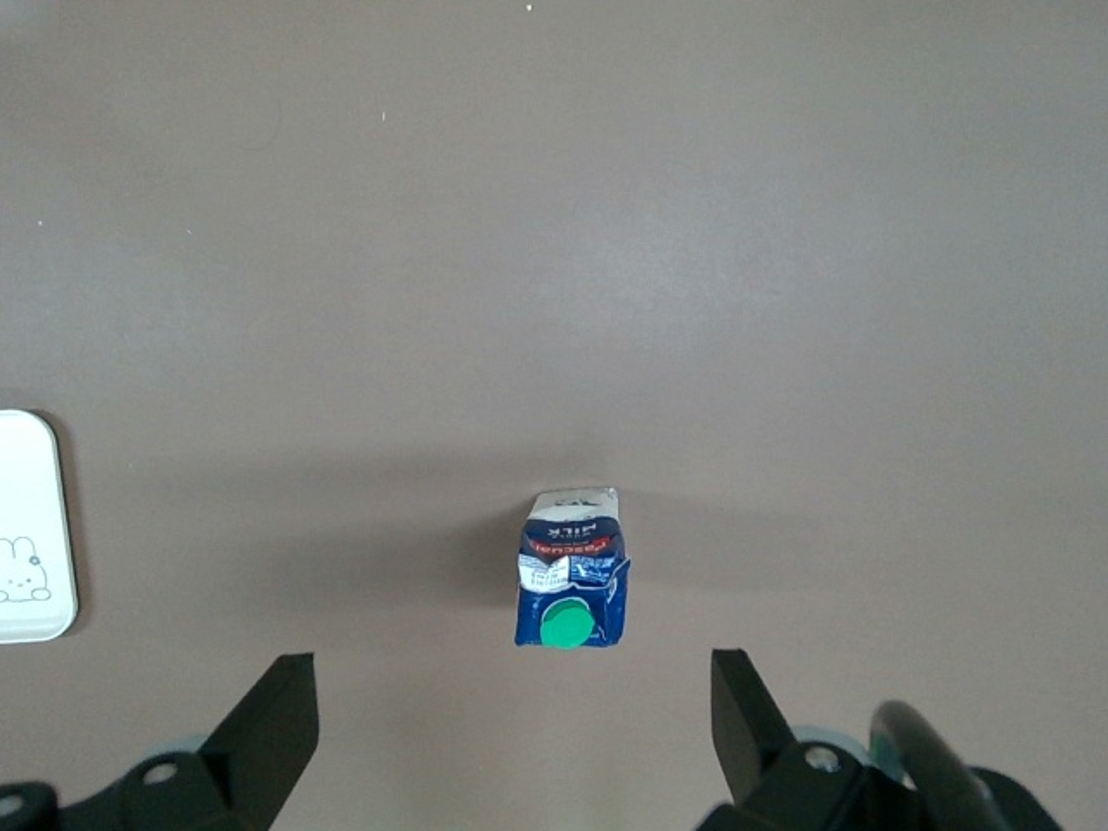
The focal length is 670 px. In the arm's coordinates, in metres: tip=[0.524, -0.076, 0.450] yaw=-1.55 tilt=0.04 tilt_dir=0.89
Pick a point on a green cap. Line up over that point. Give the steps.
Green cap: at (566, 624)
Where the gripper would land: (558, 440)
Error right in the image ≈ 0.009 m
Error up in the image ≈ -0.092 m
Image right, in the arm's axes = (cos(yaw), sin(yaw)) = (cos(-1.55), sin(-1.55)) = (0.021, -1.000)
Image up, in the arm's axes = (-sin(yaw), cos(yaw)) = (1.000, 0.021)
Move = error right * image right + error up * image up = 0.009 * (0.021, -1.000) + (-0.092) * (1.000, 0.021) = (-0.092, -0.011) m
Goal = tip + move = (0.524, -0.076) + (-0.092, -0.011) = (0.432, -0.087) m
Distance to move = sqrt((-0.092)^2 + (-0.011)^2) = 0.093 m
Already lined up (within 0.02 m)? 0.093 >= 0.02, so no
